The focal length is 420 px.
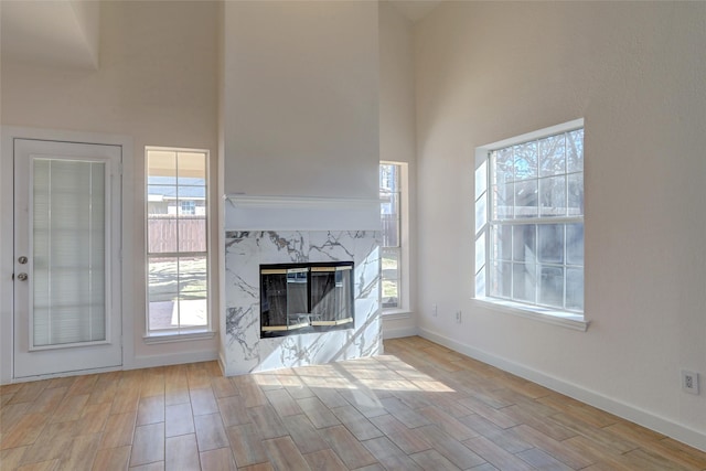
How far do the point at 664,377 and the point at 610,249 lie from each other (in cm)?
85

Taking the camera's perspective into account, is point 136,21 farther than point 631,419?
Yes

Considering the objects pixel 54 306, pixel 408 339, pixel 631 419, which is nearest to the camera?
pixel 631 419

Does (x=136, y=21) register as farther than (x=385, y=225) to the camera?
No

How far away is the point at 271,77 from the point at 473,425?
3245mm

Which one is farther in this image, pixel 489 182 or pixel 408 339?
pixel 408 339

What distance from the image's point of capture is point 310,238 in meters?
4.04

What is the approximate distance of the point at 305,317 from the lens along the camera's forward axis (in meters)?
4.03

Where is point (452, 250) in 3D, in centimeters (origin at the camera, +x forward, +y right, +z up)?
(445, 106, -16)

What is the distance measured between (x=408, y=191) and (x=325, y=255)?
4.83 feet

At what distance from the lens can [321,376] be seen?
145 inches

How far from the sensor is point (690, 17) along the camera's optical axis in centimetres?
244

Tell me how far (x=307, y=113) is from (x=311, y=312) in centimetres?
190

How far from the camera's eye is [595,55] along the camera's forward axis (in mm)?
2971

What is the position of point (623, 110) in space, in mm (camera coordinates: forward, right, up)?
(2797, 1812, 834)

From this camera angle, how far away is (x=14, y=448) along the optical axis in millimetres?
2498

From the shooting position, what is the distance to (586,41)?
3029 millimetres

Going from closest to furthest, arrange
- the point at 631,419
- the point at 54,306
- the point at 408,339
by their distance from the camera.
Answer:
the point at 631,419 → the point at 54,306 → the point at 408,339

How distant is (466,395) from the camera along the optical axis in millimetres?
3229

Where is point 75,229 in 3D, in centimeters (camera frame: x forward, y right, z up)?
(377, -250, 5)

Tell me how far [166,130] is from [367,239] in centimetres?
223

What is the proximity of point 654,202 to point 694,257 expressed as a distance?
40 cm

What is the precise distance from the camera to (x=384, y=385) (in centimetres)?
346
